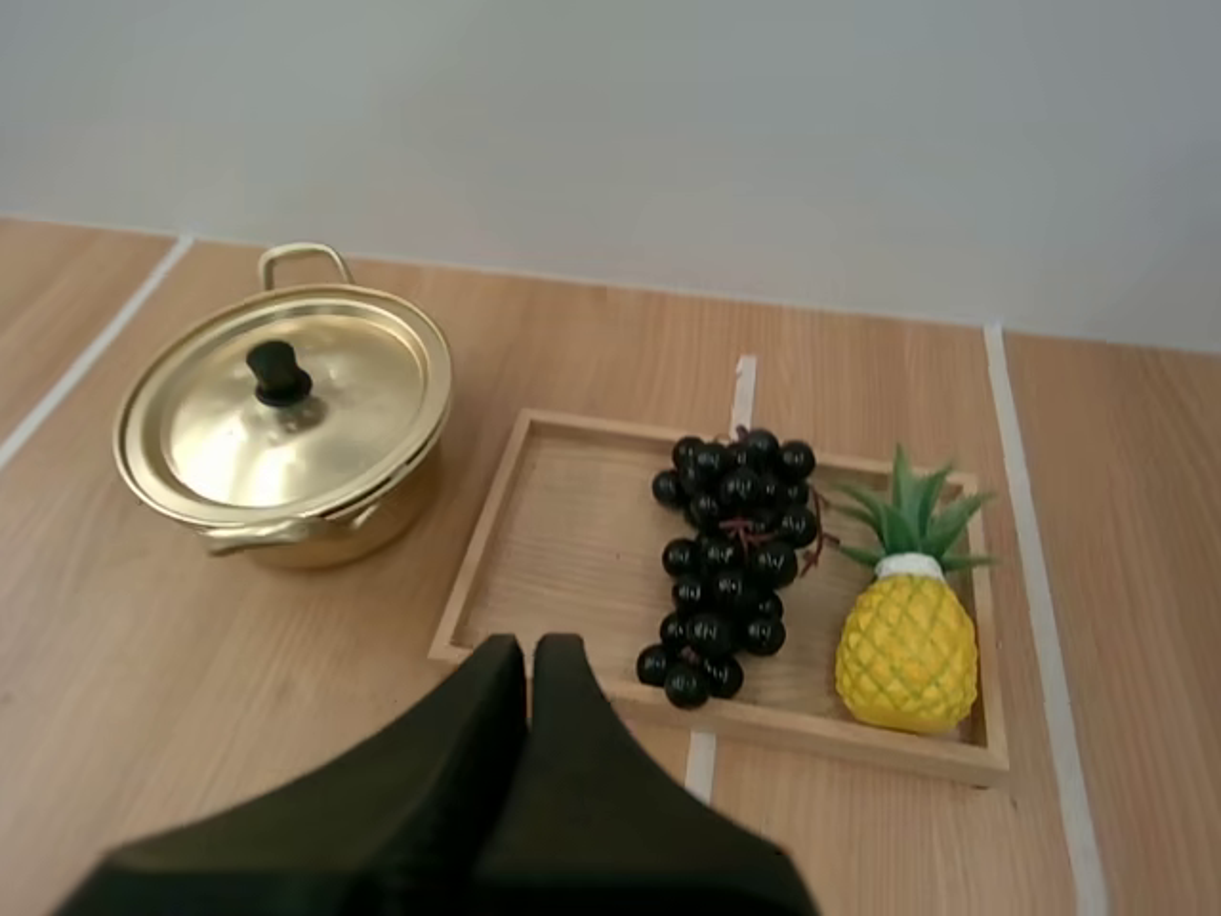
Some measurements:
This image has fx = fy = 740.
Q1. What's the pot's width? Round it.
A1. approx. 7 in

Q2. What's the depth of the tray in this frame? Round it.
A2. approx. 16 in

